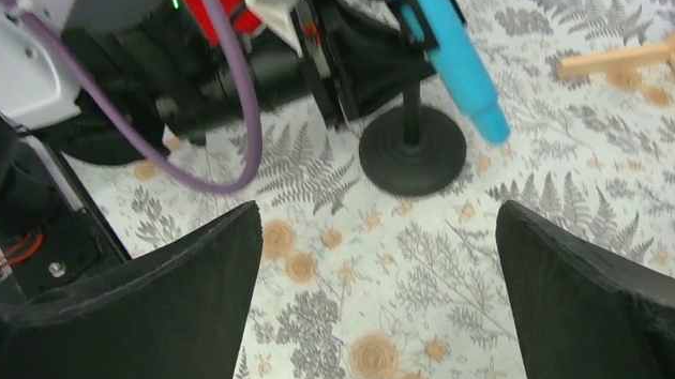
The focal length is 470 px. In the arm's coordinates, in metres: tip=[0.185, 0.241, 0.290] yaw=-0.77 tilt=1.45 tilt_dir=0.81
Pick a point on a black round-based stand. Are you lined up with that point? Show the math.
Black round-based stand: at (411, 140)
Where the gripper would land, going straight down: (409, 359)
Gap right in the image: about 0.009 m
Gap up in the image: about 0.200 m
Image right, in the arm's axes = (cos(yaw), sin(yaw)) = (cos(-0.77), sin(-0.77)) = (0.718, -0.696)
Image up, in the arm's axes = (-sin(yaw), cos(yaw)) = (0.696, 0.718)
Move = gap right * image right + gap up * image up = 0.009 * (0.718, -0.696) + 0.200 * (0.696, 0.718) = (0.146, 0.137) m
New position = tip + move = (0.185, 0.241) + (0.146, 0.137) = (0.331, 0.378) m
Length of the move = sqrt(0.146^2 + 0.137^2) = 0.200 m
Lined up (within 0.02 m)? 0.200 >= 0.02, so no
